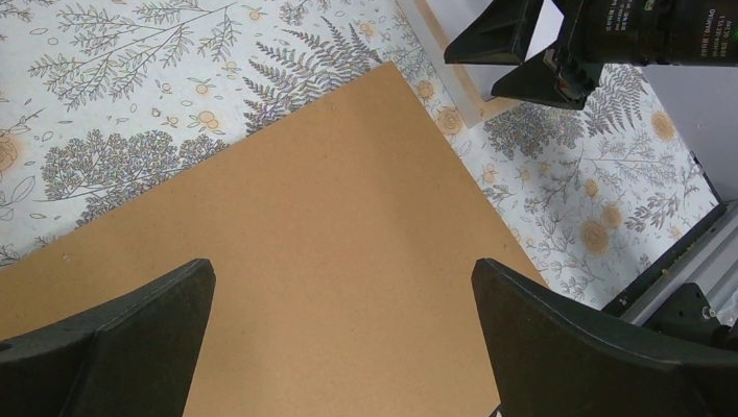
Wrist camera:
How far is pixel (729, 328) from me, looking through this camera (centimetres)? 42.4 cm.
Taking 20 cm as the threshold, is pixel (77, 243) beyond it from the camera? Yes.
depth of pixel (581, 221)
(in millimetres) 486 mm.
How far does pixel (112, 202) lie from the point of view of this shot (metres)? 0.307 m.
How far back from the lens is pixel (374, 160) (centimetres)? 39.7 cm.
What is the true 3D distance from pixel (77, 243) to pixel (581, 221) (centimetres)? 46.5 cm.
